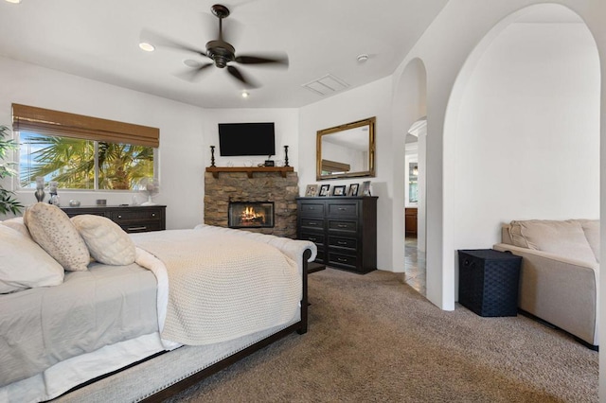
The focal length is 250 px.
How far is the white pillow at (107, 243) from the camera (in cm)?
135.5
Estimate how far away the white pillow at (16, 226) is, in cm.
131.4
